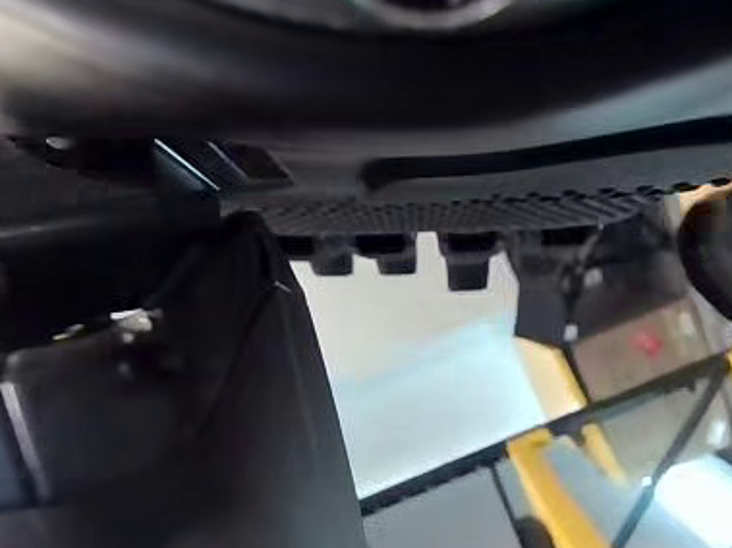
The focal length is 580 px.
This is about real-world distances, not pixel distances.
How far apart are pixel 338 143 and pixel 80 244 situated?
0.035 metres

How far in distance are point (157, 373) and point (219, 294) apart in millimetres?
16

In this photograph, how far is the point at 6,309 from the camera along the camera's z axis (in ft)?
0.248

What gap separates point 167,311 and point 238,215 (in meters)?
0.029

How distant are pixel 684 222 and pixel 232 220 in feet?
1.833

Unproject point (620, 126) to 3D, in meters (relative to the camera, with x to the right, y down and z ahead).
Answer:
(0.027, -0.015, 0.064)

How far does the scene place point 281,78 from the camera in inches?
2.36

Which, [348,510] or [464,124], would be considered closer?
[464,124]

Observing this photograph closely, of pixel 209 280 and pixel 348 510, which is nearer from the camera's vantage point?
pixel 209 280

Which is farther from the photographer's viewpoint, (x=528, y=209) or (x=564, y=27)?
(x=528, y=209)

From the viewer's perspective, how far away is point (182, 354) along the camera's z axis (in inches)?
2.38

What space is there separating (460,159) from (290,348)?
0.036 metres

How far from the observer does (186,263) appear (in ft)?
0.237

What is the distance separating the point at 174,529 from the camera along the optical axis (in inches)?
2.34

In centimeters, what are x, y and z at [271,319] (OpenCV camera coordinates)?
(-1.3, 0.7, 8.2)

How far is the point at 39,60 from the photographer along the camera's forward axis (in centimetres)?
5.9

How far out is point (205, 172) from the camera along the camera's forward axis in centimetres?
7.8

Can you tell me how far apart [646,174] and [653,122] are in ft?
0.057

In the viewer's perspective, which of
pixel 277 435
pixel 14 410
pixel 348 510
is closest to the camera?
pixel 14 410

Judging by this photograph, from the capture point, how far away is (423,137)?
2.55 inches

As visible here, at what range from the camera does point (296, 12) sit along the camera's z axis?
57 millimetres

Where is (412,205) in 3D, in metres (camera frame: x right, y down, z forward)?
(0.007, -0.010, 0.091)

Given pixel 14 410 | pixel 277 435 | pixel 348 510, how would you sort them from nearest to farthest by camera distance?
pixel 14 410 < pixel 277 435 < pixel 348 510
